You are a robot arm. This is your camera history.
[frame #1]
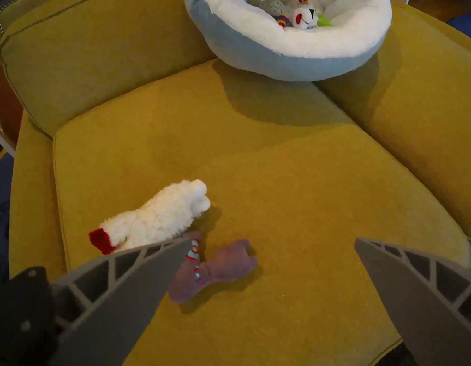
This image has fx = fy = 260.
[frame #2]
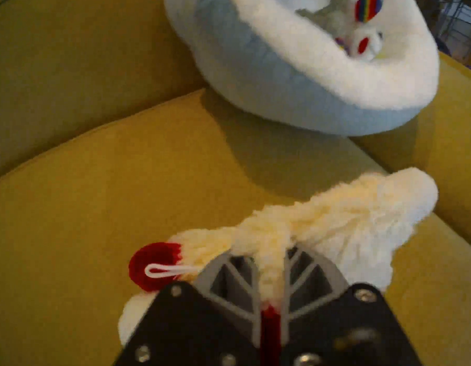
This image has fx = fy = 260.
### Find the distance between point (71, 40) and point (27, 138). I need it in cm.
approximately 15.5 centimeters

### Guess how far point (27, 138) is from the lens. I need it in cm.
approximately 35.3 centimeters

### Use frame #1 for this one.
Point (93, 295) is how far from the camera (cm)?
approximately 7.8 centimeters

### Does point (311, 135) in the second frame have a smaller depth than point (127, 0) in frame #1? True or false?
true

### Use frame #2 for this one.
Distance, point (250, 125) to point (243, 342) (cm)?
approximately 32.3 centimeters

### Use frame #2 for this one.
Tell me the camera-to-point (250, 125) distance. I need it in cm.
approximately 36.1 centimeters

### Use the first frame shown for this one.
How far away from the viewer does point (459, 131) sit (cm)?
approximately 41.7 centimeters

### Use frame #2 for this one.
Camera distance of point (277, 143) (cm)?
approximately 34.7 centimeters

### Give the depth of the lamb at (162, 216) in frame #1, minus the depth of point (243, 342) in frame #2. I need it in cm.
26.6 centimeters

